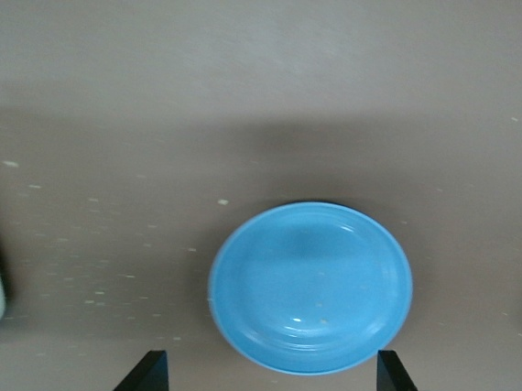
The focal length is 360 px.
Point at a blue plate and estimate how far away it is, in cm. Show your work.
Pixel: (309, 279)
Edge pixels: (210, 288), (411, 288)
Size in the image = 411 − 210 = 201 px
True size ≈ 20.0 cm
Distance from the camera = focal length × true size ÷ size in the image = 360 × 20.0 ÷ 201 = 35.8 cm
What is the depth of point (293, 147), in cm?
32.6
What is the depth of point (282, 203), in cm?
34.5
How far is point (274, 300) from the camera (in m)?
0.377
